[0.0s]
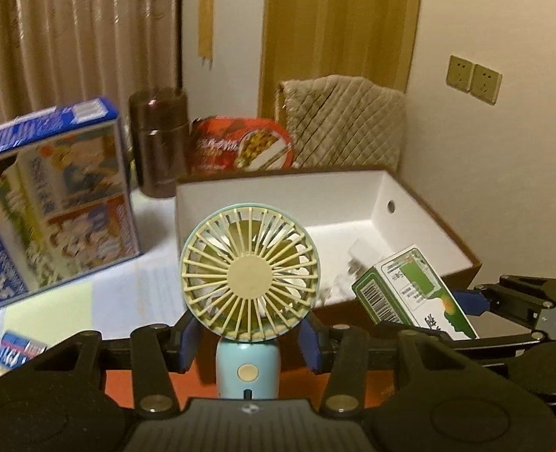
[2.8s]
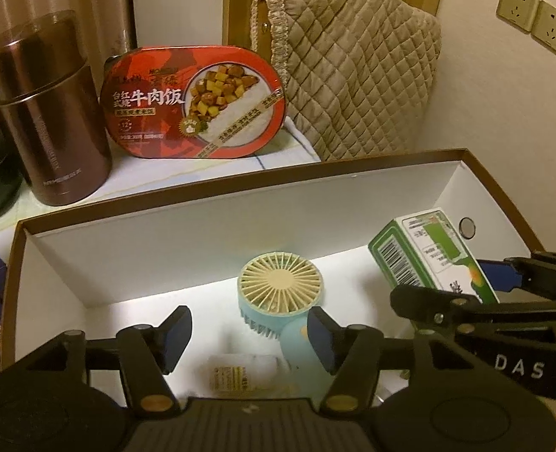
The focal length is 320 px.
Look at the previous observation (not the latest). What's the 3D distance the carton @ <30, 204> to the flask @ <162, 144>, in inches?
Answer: 10.7
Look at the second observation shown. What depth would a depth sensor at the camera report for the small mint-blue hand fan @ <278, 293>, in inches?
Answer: 8.5
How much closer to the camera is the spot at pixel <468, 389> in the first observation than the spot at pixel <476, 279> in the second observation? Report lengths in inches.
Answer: 4.1
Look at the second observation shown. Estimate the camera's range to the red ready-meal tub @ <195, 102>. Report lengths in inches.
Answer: 12.4
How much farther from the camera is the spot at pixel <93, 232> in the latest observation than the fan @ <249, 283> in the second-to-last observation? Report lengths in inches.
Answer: 1.4
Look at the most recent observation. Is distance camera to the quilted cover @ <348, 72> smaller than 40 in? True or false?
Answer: True.
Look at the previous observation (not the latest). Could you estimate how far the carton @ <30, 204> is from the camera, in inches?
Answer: 11.4
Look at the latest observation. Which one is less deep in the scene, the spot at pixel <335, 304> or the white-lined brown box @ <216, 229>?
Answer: white-lined brown box @ <216, 229>
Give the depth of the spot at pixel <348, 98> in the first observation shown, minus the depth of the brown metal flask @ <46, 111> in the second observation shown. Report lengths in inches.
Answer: 20.1
